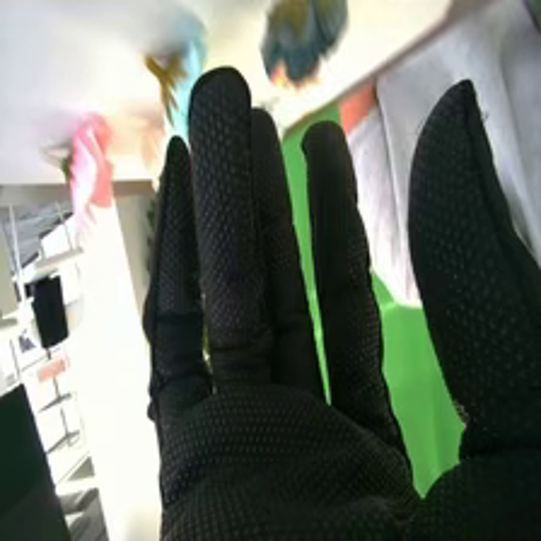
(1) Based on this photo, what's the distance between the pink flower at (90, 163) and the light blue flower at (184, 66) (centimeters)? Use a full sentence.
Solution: The 3D distance between the pink flower at (90, 163) and the light blue flower at (184, 66) comes to 7.1 cm.
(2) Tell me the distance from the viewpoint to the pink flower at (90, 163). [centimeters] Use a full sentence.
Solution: The camera sees the pink flower at (90, 163) at a depth of 15.9 cm.
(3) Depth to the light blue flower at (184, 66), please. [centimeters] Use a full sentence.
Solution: The light blue flower at (184, 66) is at a depth of 13.6 cm.
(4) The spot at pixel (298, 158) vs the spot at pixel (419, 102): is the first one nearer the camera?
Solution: No.
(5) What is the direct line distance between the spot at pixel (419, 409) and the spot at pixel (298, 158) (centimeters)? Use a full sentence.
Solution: A string stretched from the spot at pixel (419, 409) to the spot at pixel (298, 158) would measure 84.7 cm.
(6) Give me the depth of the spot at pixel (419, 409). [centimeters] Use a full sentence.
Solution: The estimated depth of the spot at pixel (419, 409) from the camera is 124.1 cm.
